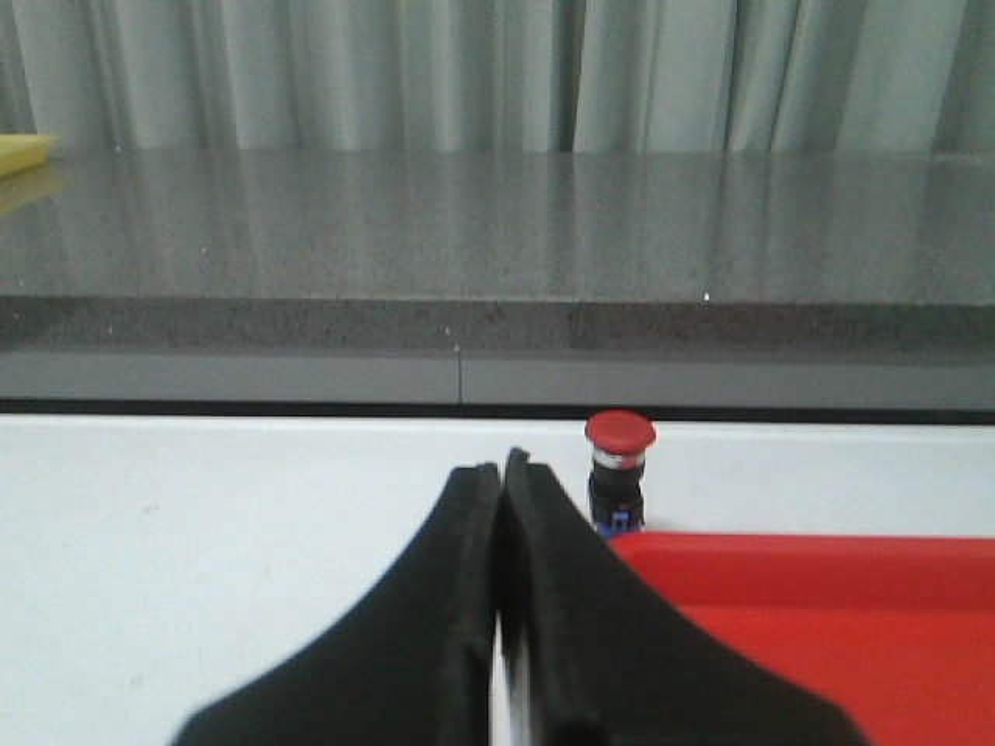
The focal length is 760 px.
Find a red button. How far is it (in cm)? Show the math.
Location: (619, 431)
Edges: (585, 432), (655, 432)
Span in pixels = 655 − 585 = 70 px
Actual span ≈ 3.8 cm
Distance = focal length × actual span / span in pixels = 760 × 3.8 / 70 = 41.3 cm
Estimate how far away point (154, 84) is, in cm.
111.4
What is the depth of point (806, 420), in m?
0.583
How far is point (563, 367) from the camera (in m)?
0.575
